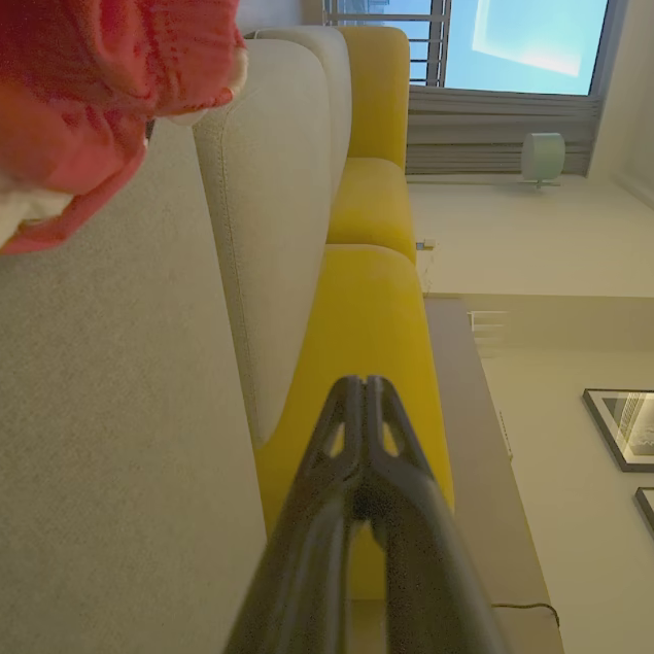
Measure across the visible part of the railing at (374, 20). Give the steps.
True size: about 86.4 cm
Edges: (327, 20), (449, 20)
Apparent size = 449 - 327 = 122 px
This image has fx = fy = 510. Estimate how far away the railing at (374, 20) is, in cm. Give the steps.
Depth = focal length * true size / apparent size = 510 * 86.4 / 122 = 361.2 cm
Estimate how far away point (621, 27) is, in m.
3.366
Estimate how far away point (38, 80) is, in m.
0.108
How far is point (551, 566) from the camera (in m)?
1.362
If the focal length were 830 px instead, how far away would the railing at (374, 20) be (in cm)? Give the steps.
Depth = focal length * true size / apparent size = 830 * 86.4 / 122 = 587.8 cm
